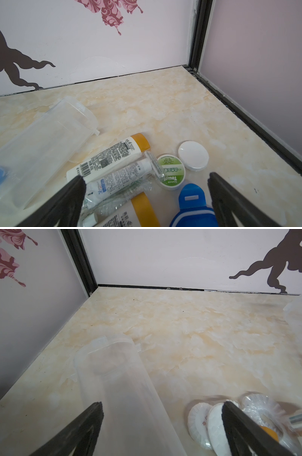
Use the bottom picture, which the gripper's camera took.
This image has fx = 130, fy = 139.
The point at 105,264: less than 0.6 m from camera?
Yes

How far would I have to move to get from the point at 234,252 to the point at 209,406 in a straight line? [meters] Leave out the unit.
0.392

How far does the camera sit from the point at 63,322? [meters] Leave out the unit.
0.354

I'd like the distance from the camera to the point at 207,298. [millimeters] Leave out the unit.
349

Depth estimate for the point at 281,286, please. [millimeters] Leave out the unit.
366

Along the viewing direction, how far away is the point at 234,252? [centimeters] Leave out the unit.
33.2

